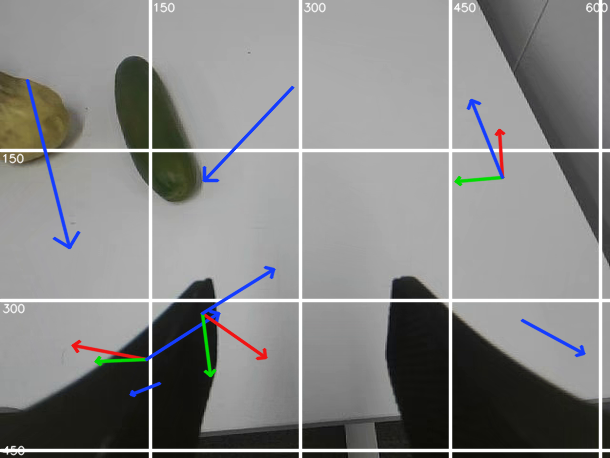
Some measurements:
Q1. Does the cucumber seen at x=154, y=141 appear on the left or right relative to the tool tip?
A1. left

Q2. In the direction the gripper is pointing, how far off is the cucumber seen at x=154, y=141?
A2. 0.294m

